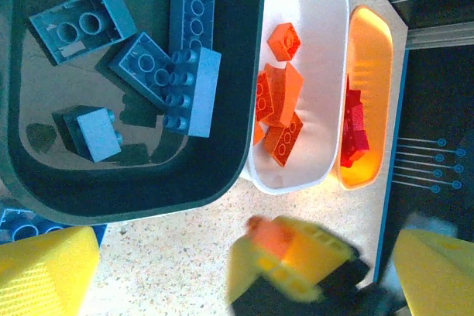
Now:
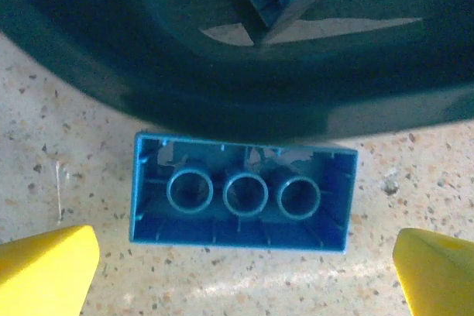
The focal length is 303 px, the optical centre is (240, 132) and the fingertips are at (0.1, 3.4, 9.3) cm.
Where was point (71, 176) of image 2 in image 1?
out of view
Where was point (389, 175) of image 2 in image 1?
[124, 225]
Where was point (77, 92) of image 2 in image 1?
out of view
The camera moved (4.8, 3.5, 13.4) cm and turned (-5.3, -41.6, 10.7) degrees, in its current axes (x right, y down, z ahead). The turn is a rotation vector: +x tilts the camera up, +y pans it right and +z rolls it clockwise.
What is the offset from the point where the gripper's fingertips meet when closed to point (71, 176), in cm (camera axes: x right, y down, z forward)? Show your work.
In image 1: out of view, so can't triangulate
Depth ≈ 10.3 cm
Right of the camera = (x - centre x) * depth / focal length = (71 - 240) * 10.3 / 303 = -5.7 cm
Down from the camera = (y - centre y) * depth / focal length = (176 - 132) * 10.3 / 303 = 1.5 cm
Offset = (right, down, depth) - fingertips = (-5.7, 1.5, 10.3) - (0.1, 3.4, 9.3) = (-5.8, -1.9, 1.0) cm
Between the fingers? no
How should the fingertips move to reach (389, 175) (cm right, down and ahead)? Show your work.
In image 1: (124, 225)
Lens distortion: small, but the shift is too small to rely on once the turn is undone
Depth ≈ 11.5 cm
Right of the camera = (x - centre x) * depth / focal length = (389 - 240) * 11.5 / 303 = 5.7 cm
Down from the camera = (y - centre y) * depth / focal length = (175 - 132) * 11.5 / 303 = 1.6 cm
Offset = (right, down, depth) - fingertips = (5.7, 1.6, 11.5) - (0.1, 3.4, 9.3) = (5.6, -1.8, 2.2) cm
Between the fingers? no
